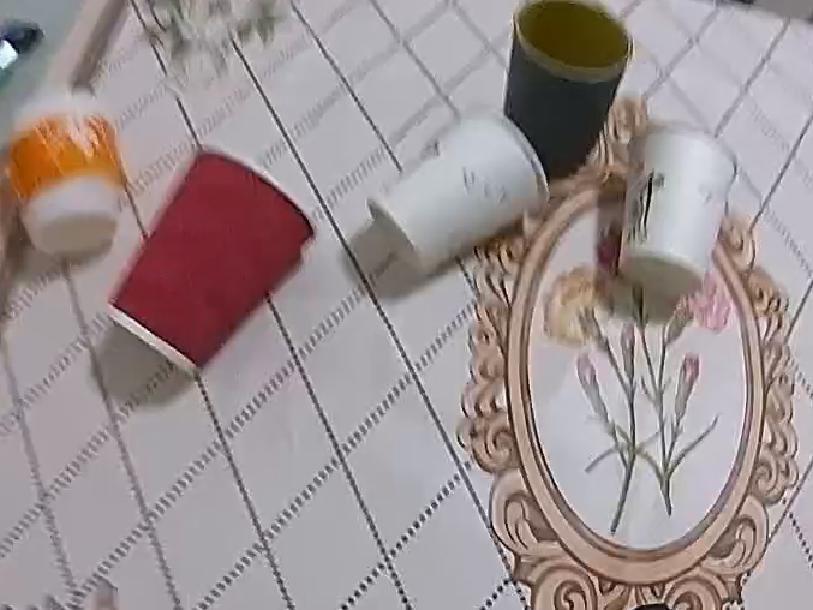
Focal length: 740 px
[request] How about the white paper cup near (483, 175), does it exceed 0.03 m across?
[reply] yep
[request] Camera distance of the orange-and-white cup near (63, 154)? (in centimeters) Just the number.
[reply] 43.7
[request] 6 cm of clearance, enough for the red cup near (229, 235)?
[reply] nope
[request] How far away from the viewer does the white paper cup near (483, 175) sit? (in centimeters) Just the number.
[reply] 40.6
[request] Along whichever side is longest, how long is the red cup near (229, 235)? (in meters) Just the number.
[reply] 0.114
